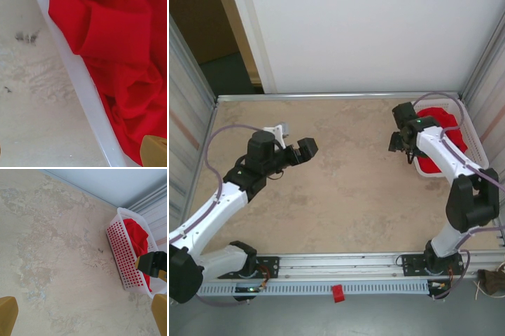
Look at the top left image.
<question>is the camera less than 8 cm away from point (65, 14)
(a) Yes
(b) No</question>
<answer>b</answer>
<question>How far away does the red t-shirt @ (137, 47) sit from the point where this was shot?
(a) 17.6 cm
(b) 12.2 cm
(c) 8.5 cm
(d) 25.4 cm</question>
<answer>b</answer>
<question>depth from camera for point (148, 91)
(a) 26.4 cm
(b) 15.5 cm</question>
<answer>b</answer>
<question>Which is closer to where the photo was taken from, point (80, 73) or point (75, 23)?
(a) point (80, 73)
(b) point (75, 23)</question>
<answer>b</answer>
<question>Looking at this photo, what's the depth of point (83, 14)?
(a) 10.4 cm
(b) 6.8 cm</question>
<answer>a</answer>
